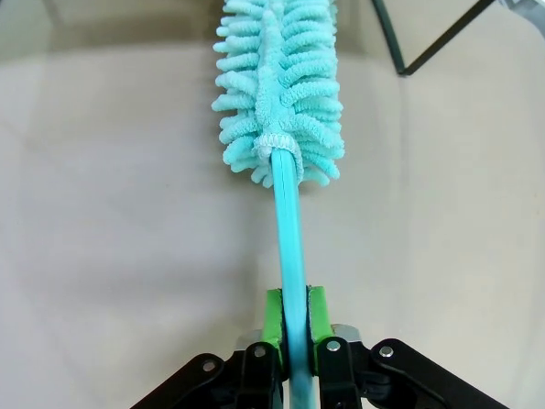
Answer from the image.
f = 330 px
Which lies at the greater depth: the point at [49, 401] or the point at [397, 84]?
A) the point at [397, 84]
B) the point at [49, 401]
A
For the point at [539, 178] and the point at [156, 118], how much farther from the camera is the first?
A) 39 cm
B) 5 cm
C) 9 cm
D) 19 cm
C
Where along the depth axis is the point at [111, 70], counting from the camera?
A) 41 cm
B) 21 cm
B
